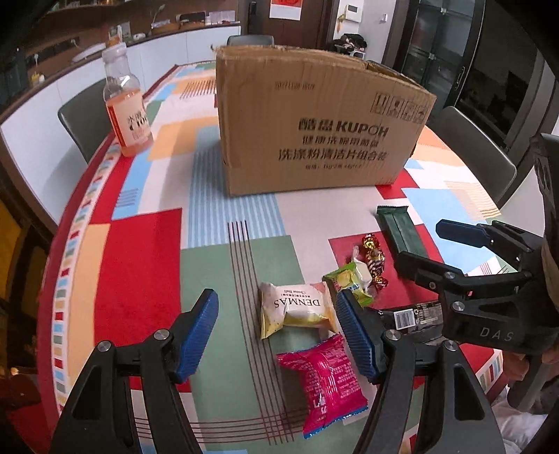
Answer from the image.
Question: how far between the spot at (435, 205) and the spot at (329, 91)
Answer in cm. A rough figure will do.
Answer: 25 centimetres.

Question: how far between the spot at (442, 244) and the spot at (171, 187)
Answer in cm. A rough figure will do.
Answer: 36 centimetres.

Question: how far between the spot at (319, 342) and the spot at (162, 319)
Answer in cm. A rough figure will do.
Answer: 13 centimetres.

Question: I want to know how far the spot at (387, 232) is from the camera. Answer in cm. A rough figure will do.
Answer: 22 centimetres.

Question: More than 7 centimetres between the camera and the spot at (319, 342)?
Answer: Yes.

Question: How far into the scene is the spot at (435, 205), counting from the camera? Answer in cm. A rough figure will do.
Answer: 27 centimetres.

